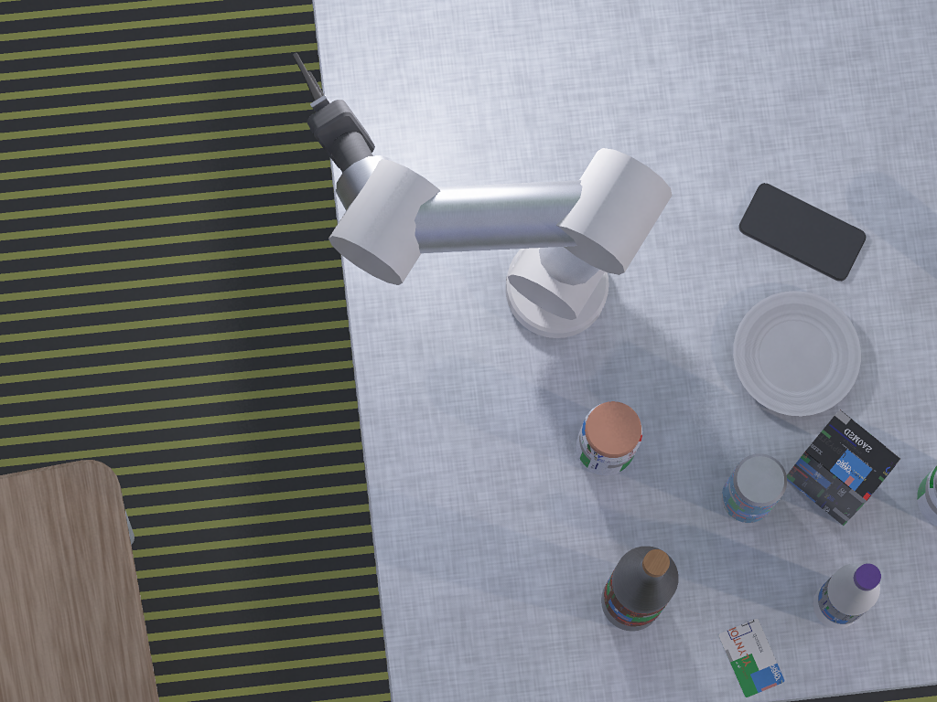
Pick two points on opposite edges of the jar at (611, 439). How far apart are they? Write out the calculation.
Actual size ~ 7.1 cm
Edges: (583, 425), (635, 451)
Apparent size = sqrt((635 - 583)**2 + (451 - 425)**2) = 58 px
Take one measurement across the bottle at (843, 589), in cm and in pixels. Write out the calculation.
Actual size ~ 5.9 cm
Edges: (831, 577), (866, 611)
Apparent size = sqrt((866 - 831)**2 + (611 - 577)**2) = 49 px
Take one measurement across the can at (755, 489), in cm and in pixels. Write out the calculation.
Actual size ~ 6.4 cm
Edges: (733, 472), (775, 504)
Apparent size = sqrt((775 - 733)**2 + (504 - 472)**2) = 53 px
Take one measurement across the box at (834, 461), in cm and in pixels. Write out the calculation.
Actual size ~ 9.5 cm
Edges: (811, 443), (873, 493)
Apparent size = sqrt((873 - 811)**2 + (493 - 443)**2) = 80 px
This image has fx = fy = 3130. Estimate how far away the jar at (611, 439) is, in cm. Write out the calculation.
Distance from the camera = focal length * actual size / apparent size = 3130 * 7.1 / 58 = 383.2 cm
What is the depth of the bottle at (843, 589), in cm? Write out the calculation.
Distance from the camera = focal length * actual size / apparent size = 3130 * 5.9 / 49 = 376.9 cm
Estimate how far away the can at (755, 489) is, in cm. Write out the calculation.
Distance from the camera = focal length * actual size / apparent size = 3130 * 6.4 / 53 = 378.0 cm
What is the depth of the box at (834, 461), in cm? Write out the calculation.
Distance from the camera = focal length * actual size / apparent size = 3130 * 9.5 / 80 = 371.7 cm
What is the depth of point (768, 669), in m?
3.879
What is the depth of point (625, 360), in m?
3.961
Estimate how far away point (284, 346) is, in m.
4.586
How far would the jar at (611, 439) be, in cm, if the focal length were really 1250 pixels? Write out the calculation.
Distance from the camera = focal length * actual size / apparent size = 1250 * 7.1 / 58 = 153.0 cm
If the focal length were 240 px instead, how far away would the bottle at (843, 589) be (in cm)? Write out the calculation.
Distance from the camera = focal length * actual size / apparent size = 240 * 5.9 / 49 = 28.9 cm
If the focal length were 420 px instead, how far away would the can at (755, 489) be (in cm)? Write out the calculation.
Distance from the camera = focal length * actual size / apparent size = 420 * 6.4 / 53 = 50.7 cm
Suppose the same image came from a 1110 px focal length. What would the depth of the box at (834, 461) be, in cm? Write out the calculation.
Distance from the camera = focal length * actual size / apparent size = 1110 * 9.5 / 80 = 131.8 cm
